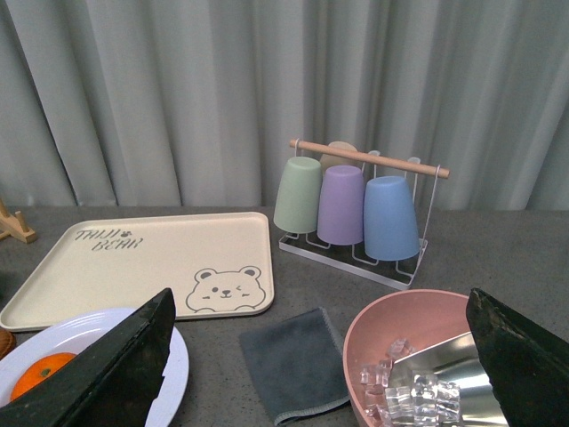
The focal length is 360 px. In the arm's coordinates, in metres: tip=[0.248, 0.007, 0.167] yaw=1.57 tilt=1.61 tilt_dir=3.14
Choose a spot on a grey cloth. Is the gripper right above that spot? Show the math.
Grey cloth: pixel (293, 356)
Spot straight below the gripper: below the picture
Gap right in the picture ≈ -0.006 m
Gap up in the picture ≈ 0.222 m
Picture right, in the arm's axes = (cos(yaw), sin(yaw)) = (cos(1.57), sin(1.57)) = (0.001, 1.000)
Picture up, in the arm's axes = (-sin(yaw), cos(yaw)) = (-1.000, 0.001)
Move = gap right × picture right + gap up × picture up = -0.006 × (0.001, 1.000) + 0.222 × (-1.000, 0.001) = (-0.222, -0.006) m
Target = tip + move = (0.248, 0.007) + (-0.222, -0.006) = (0.026, 0.001) m
Distance to move = √((-0.222)² + (-0.006)²) = 0.222 m
Lined up (within 0.02 m)? 0.222 ≥ 0.02, so no
